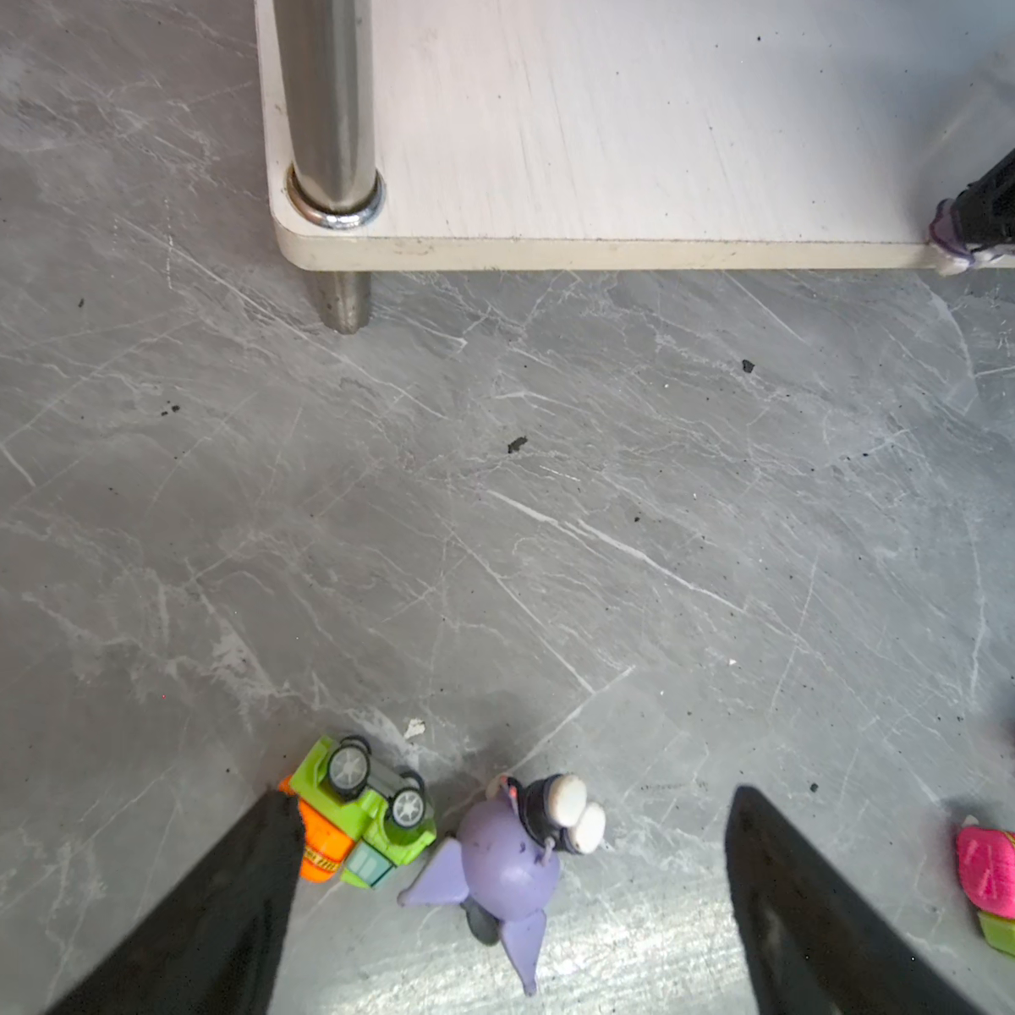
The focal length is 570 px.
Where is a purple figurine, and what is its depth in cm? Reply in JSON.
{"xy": [491, 872], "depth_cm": 17.6}
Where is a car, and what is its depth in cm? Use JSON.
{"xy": [366, 805], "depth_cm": 17.6}
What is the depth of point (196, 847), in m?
0.185
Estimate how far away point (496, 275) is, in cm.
27.0
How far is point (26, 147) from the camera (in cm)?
23.4
